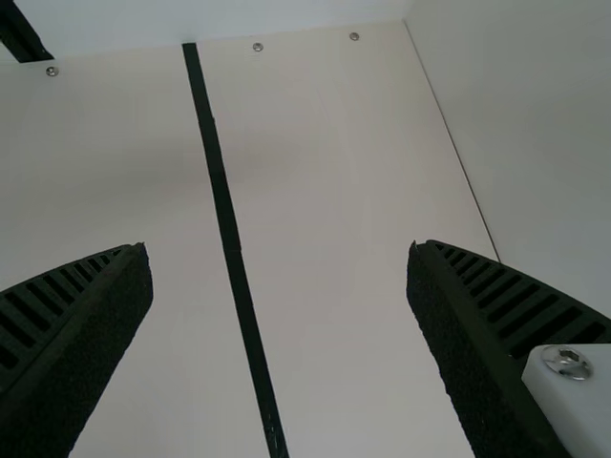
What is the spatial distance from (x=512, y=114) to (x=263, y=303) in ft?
1.11

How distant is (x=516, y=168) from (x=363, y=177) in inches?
6.73

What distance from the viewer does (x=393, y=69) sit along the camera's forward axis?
52.5cm

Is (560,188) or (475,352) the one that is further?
(560,188)

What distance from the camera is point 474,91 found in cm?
44.9

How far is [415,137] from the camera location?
1.630 ft

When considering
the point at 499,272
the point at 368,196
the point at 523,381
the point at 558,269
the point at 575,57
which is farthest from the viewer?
the point at 368,196

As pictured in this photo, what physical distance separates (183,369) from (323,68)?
0.41 m

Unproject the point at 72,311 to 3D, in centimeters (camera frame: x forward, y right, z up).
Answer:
(8.1, -5.1, -1.8)

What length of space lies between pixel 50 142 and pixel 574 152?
0.55m

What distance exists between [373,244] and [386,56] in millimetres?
279

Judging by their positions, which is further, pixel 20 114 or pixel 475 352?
pixel 20 114

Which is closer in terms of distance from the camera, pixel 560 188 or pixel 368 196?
pixel 560 188

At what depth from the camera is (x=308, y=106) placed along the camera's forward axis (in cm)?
48.9

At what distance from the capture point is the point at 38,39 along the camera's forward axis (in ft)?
1.42

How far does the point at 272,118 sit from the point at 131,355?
316mm

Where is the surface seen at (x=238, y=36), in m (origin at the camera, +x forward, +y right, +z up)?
(0.506, -0.092, 0.260)

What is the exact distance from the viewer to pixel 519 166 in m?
0.41

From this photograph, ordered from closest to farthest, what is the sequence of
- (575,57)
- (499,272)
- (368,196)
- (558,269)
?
1. (499,272)
2. (575,57)
3. (558,269)
4. (368,196)

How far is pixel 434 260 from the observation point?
102 mm

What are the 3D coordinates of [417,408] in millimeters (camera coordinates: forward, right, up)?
(397, 119, -192)

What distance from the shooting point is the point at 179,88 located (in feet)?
1.55

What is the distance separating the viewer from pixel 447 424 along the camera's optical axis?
1.299 ft
